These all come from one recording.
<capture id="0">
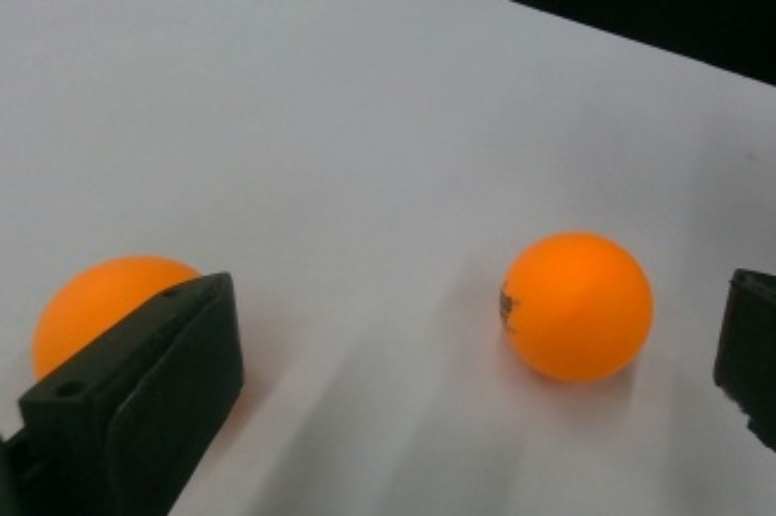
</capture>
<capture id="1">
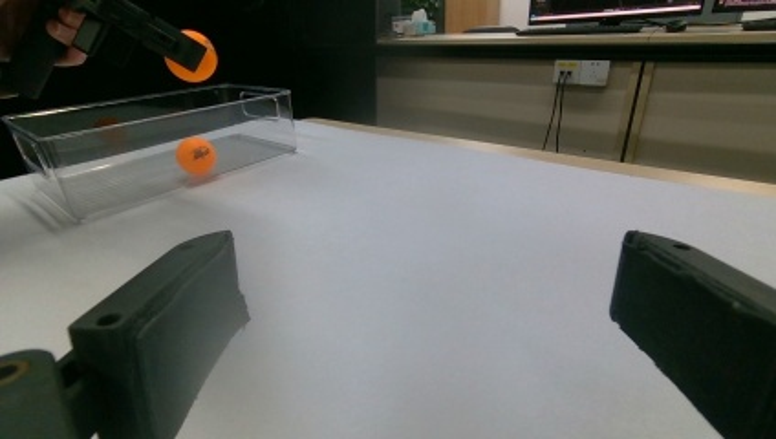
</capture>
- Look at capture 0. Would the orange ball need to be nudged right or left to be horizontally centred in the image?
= left
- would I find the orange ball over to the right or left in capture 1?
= left
